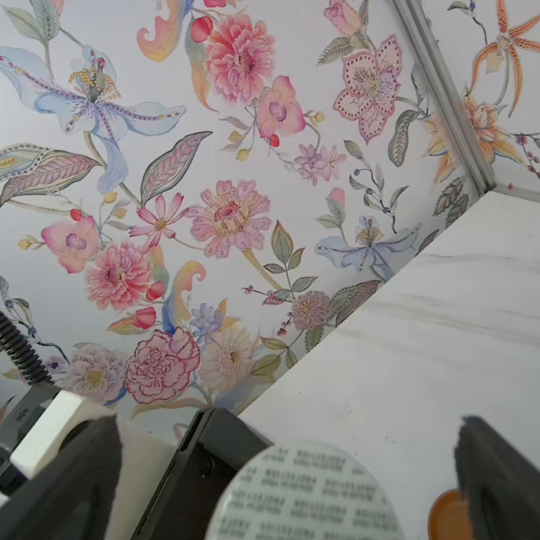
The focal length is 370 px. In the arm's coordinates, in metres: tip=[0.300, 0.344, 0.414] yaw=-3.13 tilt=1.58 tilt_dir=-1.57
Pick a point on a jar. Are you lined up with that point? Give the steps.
Jar: at (303, 515)
Spot straight below the gripper: (306, 462)
Gap right in the image ≈ -0.003 m
Gap up in the image ≈ -0.010 m
Image right, in the arm's axes = (cos(yaw), sin(yaw)) = (cos(-3.13), sin(-3.13)) = (-1.000, -0.012)
Image up, in the arm's axes = (-sin(yaw), cos(yaw)) = (0.012, -1.000)
Move = gap right × image right + gap up × image up = -0.003 × (-1.000, -0.012) + (-0.010) × (0.012, -1.000) = (0.003, 0.010) m
New position = tip + move = (0.300, 0.344) + (0.003, 0.010) = (0.303, 0.354) m
Distance to move = √(0.003² + 0.010²) = 0.010 m
Lined up (within 0.02 m)? 0.010 < 0.02, so yes
